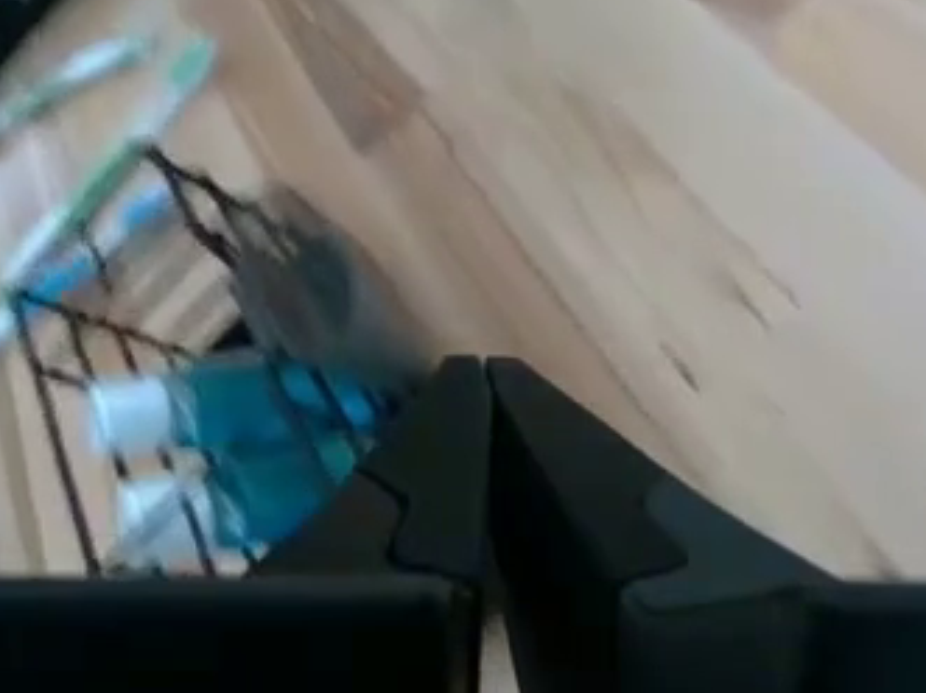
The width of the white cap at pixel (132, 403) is 0.9 inches.
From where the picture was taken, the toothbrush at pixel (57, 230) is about 18.9 inches away.
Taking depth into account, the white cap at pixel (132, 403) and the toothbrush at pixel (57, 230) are 9.8 inches apart.
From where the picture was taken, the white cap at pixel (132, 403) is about 10.2 inches away.
